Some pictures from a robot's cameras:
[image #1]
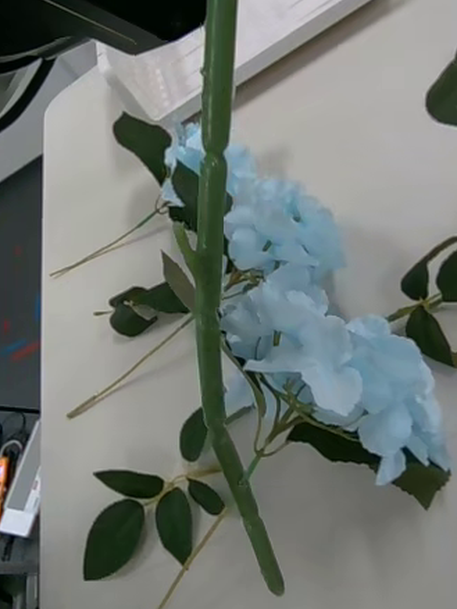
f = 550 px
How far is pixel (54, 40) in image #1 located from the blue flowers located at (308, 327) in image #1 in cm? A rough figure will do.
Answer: Approximately 19 cm
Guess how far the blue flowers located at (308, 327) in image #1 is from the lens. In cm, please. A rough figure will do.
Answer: Approximately 30 cm
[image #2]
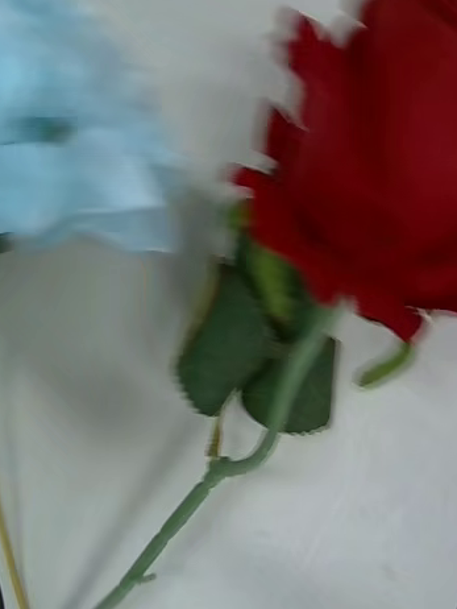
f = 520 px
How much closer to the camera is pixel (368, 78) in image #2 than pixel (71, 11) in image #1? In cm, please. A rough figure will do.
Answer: 4 cm
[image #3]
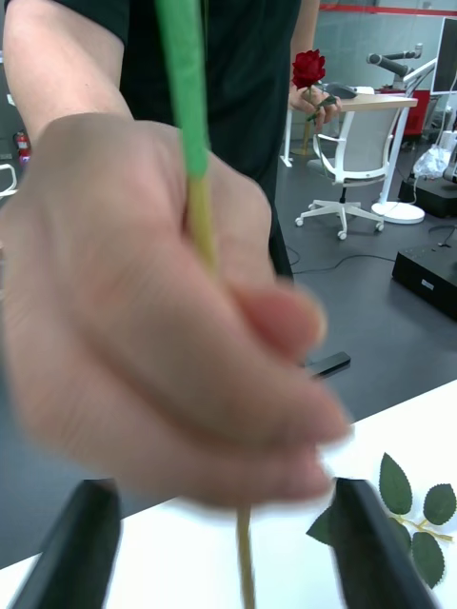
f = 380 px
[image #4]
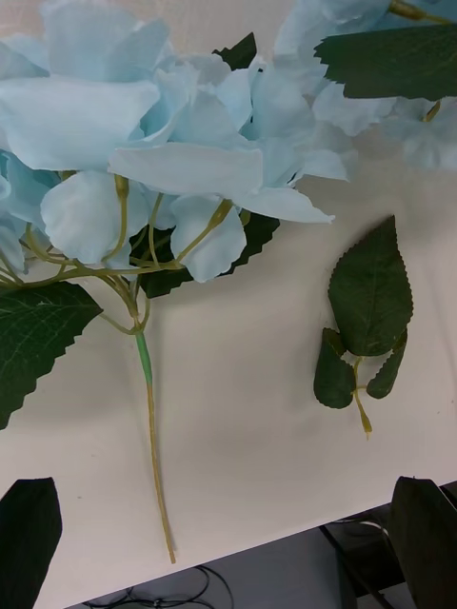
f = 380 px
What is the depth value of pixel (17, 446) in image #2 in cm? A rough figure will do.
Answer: Approximately 22 cm
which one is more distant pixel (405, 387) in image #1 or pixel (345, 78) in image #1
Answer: Pixel (345, 78) in image #1
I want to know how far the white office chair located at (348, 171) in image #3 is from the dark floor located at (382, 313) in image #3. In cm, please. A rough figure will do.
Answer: Approximately 127 cm
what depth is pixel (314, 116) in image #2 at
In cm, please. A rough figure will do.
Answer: Approximately 10 cm
